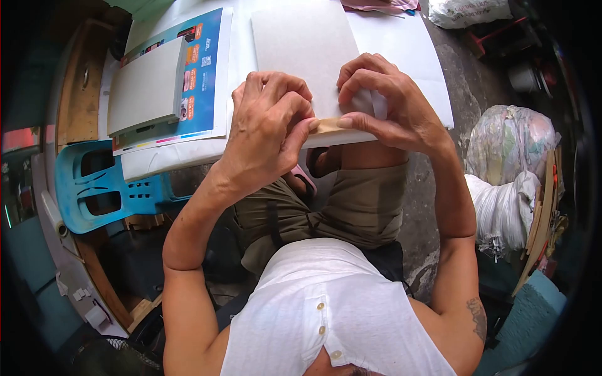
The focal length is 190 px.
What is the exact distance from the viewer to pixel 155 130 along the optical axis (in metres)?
0.248

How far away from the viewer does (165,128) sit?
9.79 inches

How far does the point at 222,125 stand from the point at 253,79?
0.269ft

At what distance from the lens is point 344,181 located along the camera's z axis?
41.2 centimetres

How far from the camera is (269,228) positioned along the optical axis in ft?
1.537

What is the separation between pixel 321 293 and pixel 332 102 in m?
0.266

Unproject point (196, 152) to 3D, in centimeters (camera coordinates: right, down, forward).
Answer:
(-14.2, -4.3, 25.0)

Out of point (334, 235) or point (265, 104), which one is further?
point (334, 235)

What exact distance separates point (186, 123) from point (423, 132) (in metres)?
0.305

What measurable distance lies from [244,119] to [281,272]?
1.008 feet

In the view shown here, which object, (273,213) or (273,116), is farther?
(273,213)

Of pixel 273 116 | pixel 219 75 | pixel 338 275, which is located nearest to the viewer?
pixel 273 116

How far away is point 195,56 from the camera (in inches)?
8.85

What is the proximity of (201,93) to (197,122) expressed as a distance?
0.044 meters

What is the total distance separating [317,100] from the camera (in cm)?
22.3

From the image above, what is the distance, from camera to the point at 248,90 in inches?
7.42

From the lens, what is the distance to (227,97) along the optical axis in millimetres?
235

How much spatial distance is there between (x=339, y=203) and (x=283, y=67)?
0.313 metres

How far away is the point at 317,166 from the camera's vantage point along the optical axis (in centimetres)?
68.4

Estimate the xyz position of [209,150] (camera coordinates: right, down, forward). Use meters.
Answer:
(-0.118, -0.044, 0.249)

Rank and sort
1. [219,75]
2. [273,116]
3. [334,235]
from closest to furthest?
[273,116]
[219,75]
[334,235]

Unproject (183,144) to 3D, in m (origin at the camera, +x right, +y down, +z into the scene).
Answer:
(-0.166, -0.056, 0.249)

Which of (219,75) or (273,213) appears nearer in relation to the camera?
(219,75)
